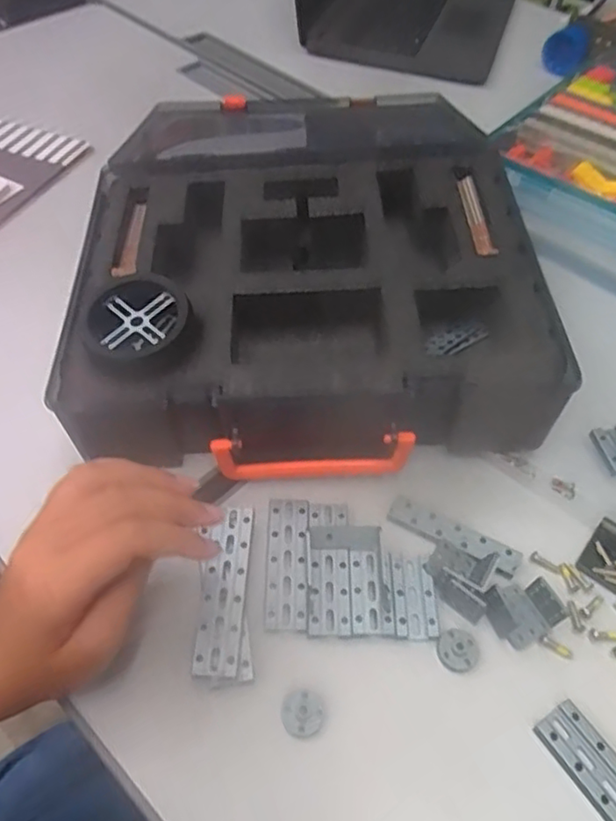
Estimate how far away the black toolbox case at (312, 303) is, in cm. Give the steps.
Edge pixels: (50, 373), (580, 373)
Real span ≈ 38.7 cm
Span in pixels = 580 − 50 = 530 px
Focal length ≈ 630 px
Distance = focal length × real span ÷ span in pixels = 630 × 38.7 ÷ 530 = 46.0 cm
